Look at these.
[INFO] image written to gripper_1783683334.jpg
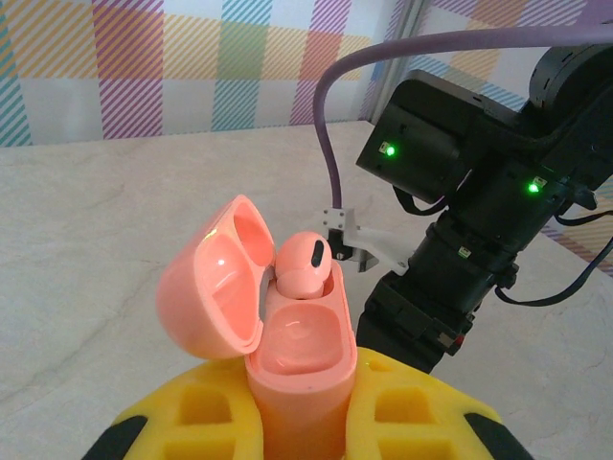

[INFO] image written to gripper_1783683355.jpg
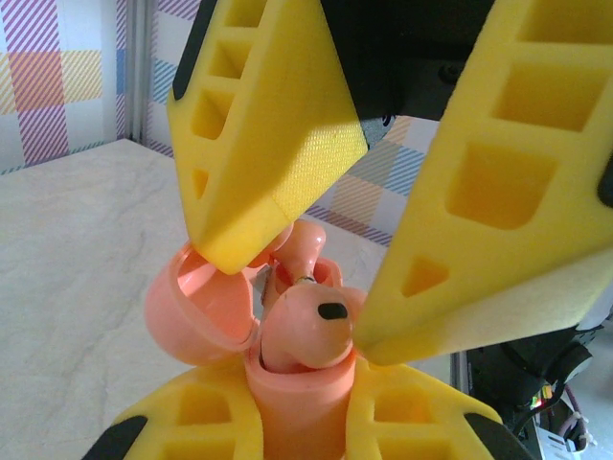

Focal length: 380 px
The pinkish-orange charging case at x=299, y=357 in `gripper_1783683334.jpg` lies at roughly 0.072 m from the camera.
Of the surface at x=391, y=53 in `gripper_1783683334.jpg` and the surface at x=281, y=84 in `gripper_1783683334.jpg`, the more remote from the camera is the surface at x=281, y=84 in `gripper_1783683334.jpg`.
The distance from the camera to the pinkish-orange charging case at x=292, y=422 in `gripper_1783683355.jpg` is 0.066 m.
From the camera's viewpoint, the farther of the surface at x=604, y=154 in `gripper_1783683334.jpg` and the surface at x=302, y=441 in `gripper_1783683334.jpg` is the surface at x=604, y=154 in `gripper_1783683334.jpg`.
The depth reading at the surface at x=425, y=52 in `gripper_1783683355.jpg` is 0.102 m.
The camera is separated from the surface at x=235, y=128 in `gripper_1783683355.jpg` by 0.070 m.
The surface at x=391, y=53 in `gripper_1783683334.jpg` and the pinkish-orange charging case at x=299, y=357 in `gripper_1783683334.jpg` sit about 0.148 m from each other.
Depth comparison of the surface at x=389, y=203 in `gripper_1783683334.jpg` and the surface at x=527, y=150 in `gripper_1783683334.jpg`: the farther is the surface at x=389, y=203 in `gripper_1783683334.jpg`.
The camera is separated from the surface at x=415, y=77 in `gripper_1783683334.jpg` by 0.218 m.
